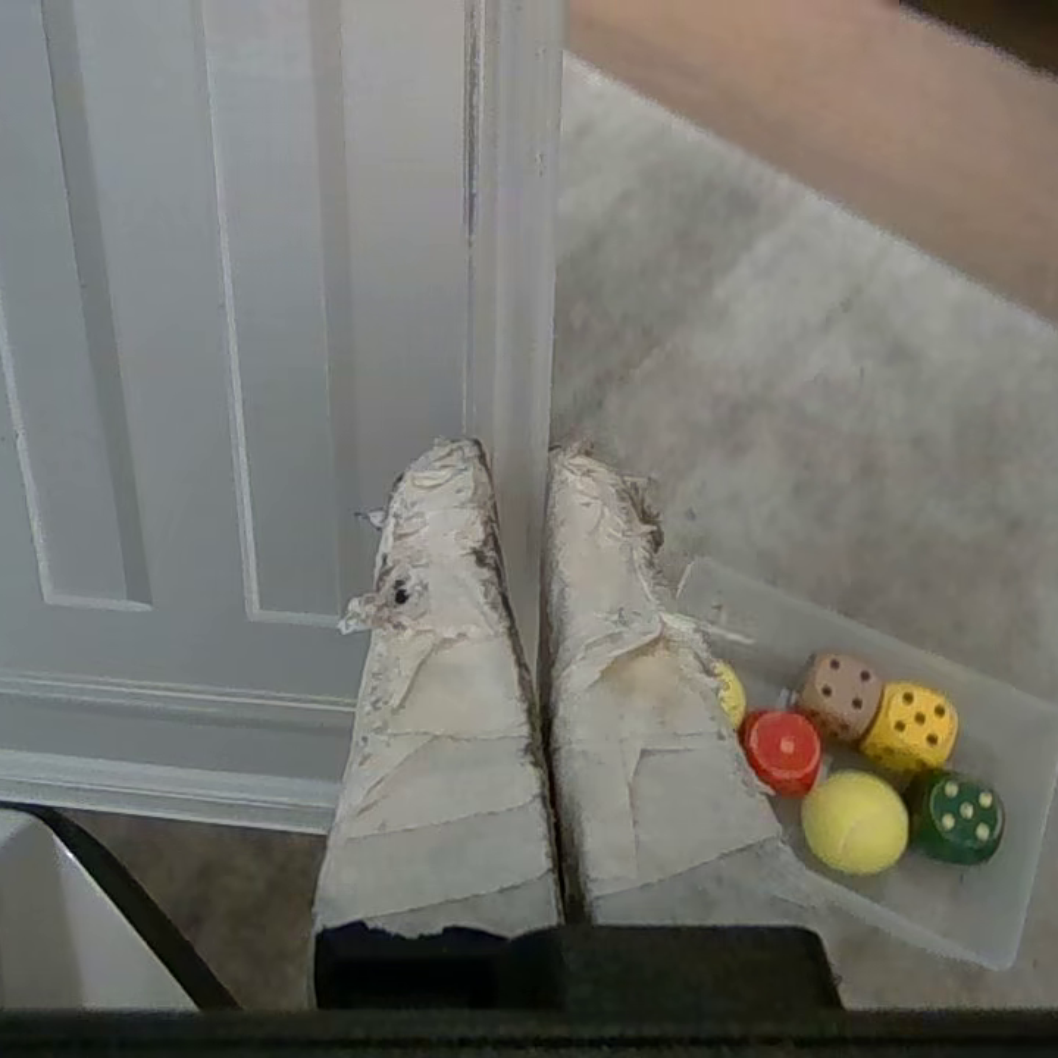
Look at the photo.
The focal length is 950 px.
[request] How wide is the tennis ball where the fingers would close on it?
[reply] 6.6 cm
[request] Tell me the distance from the camera to the tennis ball.
[reply] 62.1 cm
